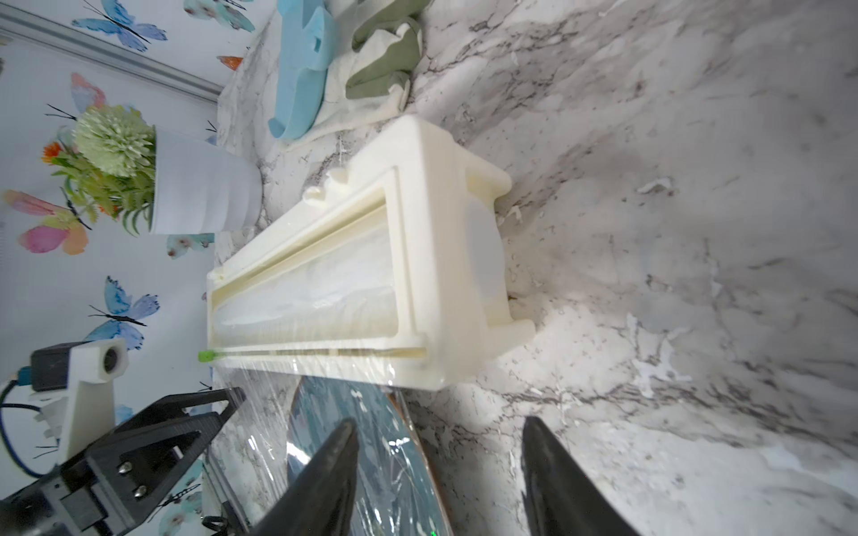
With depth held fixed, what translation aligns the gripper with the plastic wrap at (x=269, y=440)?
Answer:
220 mm to the left, 290 mm down
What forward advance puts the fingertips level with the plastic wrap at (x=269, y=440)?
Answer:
201 mm
